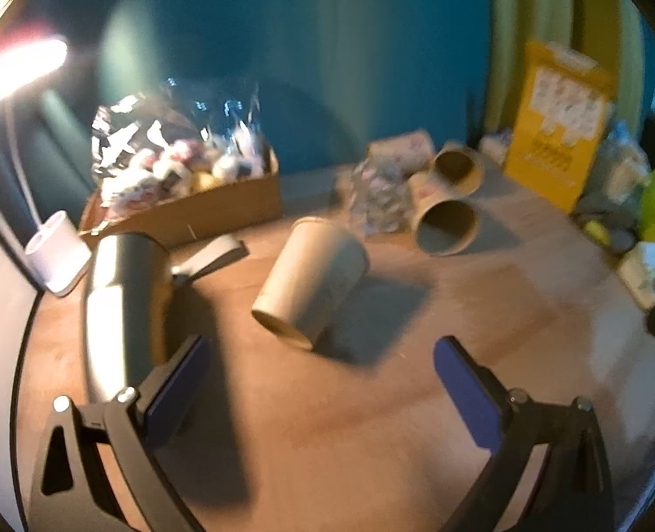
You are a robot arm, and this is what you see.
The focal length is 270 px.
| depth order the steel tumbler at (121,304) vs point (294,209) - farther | point (294,209) |
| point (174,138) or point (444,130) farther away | point (444,130) |
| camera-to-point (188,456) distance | 13.9 cm |
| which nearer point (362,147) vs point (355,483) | point (355,483) |
